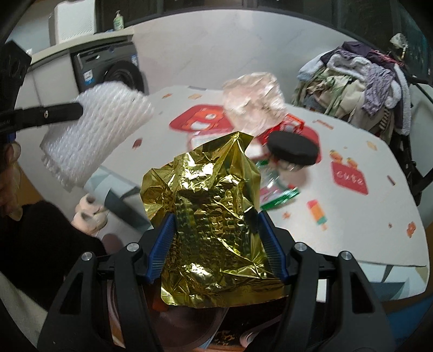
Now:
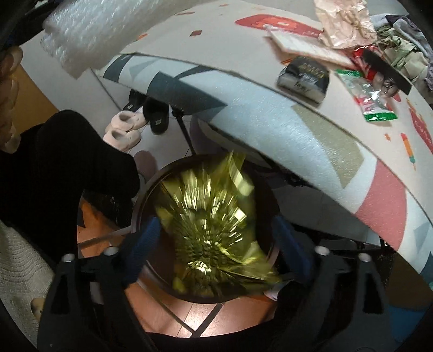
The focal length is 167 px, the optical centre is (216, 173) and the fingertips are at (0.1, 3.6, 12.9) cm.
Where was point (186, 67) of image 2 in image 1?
[127, 187]
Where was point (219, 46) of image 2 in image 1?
[150, 162]
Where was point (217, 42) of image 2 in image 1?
[150, 157]
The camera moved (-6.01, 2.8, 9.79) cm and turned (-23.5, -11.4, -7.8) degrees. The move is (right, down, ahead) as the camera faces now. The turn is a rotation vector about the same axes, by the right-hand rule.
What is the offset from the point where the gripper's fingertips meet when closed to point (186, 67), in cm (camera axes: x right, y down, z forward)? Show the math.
Same point in image 1: (127, 187)
Lens distortion: too large to triangulate
Depth ≈ 17.7 cm
Right of the camera ≈ -3.8 cm
Down from the camera ≈ -13.4 cm
Offset = (right, down, depth) − fingertips = (-3.8, -13.4, 17.7) − (0.1, 3.6, 12.9) = (-3.9, -17.0, 4.8) cm
Between the fingers? no
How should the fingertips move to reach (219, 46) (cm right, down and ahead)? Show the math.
Same point in image 1: (150, 162)
Lens distortion: too large to triangulate
Depth ≈ 19.2 cm
Right of the camera ≈ 0.4 cm
Down from the camera ≈ -18.7 cm
Offset = (right, down, depth) − fingertips = (0.4, -18.7, 19.2) − (0.1, 3.6, 12.9) = (0.3, -22.3, 6.3) cm
Between the fingers? no
